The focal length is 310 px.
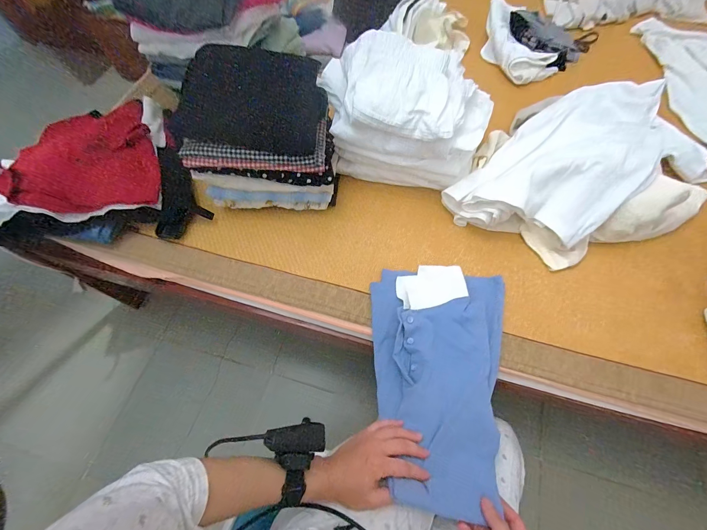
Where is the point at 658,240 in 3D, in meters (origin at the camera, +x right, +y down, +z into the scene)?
(0.605, -0.048, 0.614)

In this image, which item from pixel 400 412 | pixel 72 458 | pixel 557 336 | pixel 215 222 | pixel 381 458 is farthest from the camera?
pixel 72 458

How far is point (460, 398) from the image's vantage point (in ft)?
1.54

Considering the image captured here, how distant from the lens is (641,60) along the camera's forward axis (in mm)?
845

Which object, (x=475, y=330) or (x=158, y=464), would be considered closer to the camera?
(x=158, y=464)

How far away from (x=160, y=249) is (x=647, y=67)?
130.6 cm

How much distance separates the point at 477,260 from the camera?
61.0 cm

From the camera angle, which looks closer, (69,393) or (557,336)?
(557,336)

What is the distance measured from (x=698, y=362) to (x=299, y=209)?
74.7cm

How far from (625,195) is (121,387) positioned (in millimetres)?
1419

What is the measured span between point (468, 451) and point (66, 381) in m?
1.23

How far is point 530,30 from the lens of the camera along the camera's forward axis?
83.9cm

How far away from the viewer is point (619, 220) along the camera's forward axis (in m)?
0.56

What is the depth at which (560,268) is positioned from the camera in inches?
23.00

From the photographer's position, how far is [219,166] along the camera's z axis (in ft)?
1.83

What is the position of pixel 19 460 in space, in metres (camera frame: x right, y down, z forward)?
(-0.948, 0.555, 0.880)

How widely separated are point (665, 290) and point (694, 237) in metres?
0.14

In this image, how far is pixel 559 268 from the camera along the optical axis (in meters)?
0.58

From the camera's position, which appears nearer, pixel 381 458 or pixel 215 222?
pixel 381 458

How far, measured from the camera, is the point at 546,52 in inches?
32.55

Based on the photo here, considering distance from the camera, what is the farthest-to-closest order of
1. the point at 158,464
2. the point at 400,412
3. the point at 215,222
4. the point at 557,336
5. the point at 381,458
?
the point at 215,222 → the point at 557,336 → the point at 400,412 → the point at 381,458 → the point at 158,464

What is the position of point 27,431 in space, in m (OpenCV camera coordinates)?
(-0.959, 0.488, 0.910)

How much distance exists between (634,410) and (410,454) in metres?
0.38
